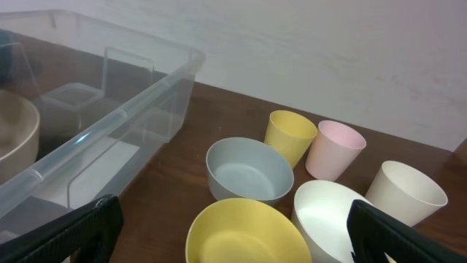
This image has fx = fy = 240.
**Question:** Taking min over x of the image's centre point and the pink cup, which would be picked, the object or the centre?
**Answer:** The centre.

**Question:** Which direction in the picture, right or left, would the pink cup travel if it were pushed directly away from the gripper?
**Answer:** Right.

